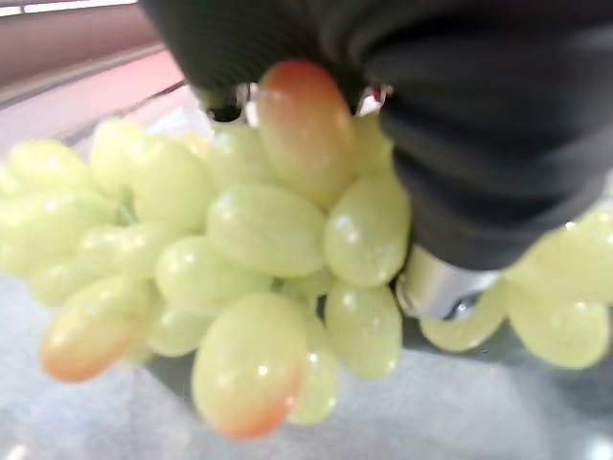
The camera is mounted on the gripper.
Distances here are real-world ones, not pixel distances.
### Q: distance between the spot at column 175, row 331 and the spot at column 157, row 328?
0.6 centimeters

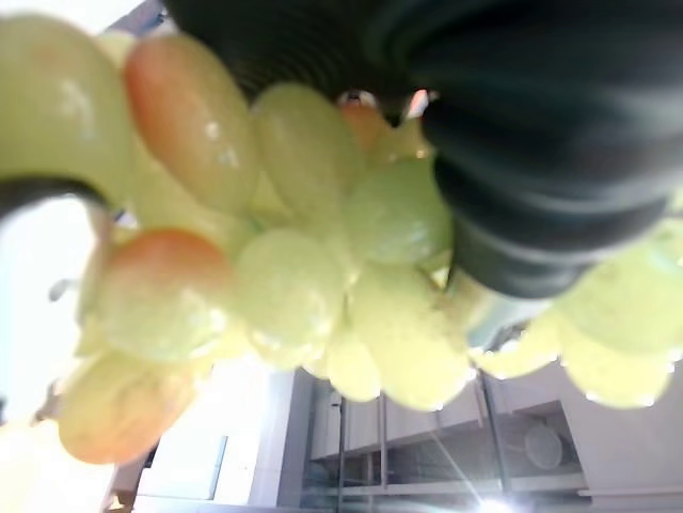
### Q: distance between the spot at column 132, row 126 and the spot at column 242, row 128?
2.1 centimeters

